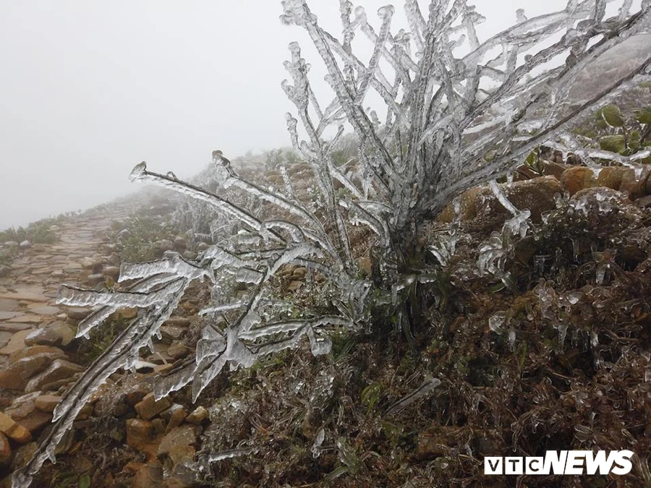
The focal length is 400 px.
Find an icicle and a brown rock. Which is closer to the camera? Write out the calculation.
Icicle: pixel (414, 395), depth ≈ 74.1 cm
Brown rock: pixel (53, 374), depth ≈ 128.2 cm
Compare the depths: 74.1 < 128.2
Closer: icicle
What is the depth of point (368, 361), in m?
0.870
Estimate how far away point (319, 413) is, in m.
0.835
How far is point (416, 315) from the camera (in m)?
0.879
